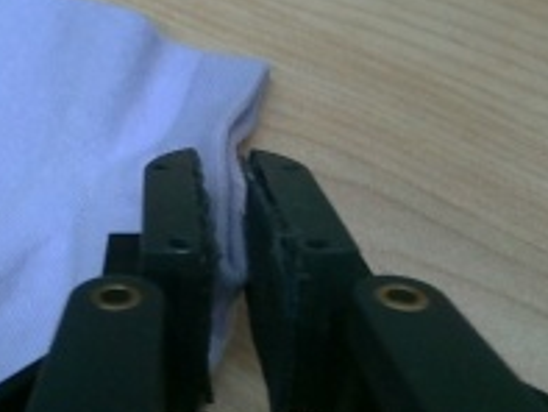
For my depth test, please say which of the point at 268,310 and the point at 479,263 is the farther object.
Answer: the point at 479,263
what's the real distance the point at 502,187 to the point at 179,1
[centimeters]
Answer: 9.1 cm
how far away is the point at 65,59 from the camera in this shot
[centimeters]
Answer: 14.2 cm
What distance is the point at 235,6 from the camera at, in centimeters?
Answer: 15.6 cm
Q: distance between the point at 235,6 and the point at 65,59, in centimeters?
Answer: 4.7 cm
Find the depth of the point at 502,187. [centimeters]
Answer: 13.9 cm
